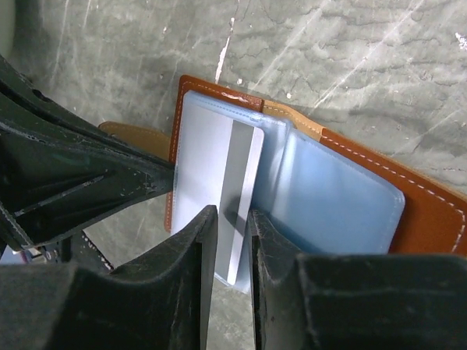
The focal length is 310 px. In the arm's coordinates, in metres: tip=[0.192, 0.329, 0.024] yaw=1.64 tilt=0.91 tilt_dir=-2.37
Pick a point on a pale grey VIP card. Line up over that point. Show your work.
Pale grey VIP card: pixel (220, 147)
Going straight down, the gripper lands at: (239, 209)
Error right in the picture ≈ -0.013 m
Error up in the picture ≈ 0.028 m
Picture right, in the arm's axes = (cos(yaw), sin(yaw)) = (cos(1.64), sin(1.64)) = (-0.069, 0.998)
Picture up, in the arm's axes = (-sin(yaw), cos(yaw)) = (-0.998, -0.069)
Move = error right × picture right + error up × picture up = -0.013 × (-0.069, 0.998) + 0.028 × (-0.998, -0.069) = (-0.027, -0.015) m
Goal = tip + move = (0.192, 0.329) + (-0.027, -0.015) = (0.165, 0.314) m
Length of the move = √((-0.027)² + (-0.015)²) = 0.031 m
Lined up before the move (within 0.02 m)? 0.031 ≥ 0.02, so no
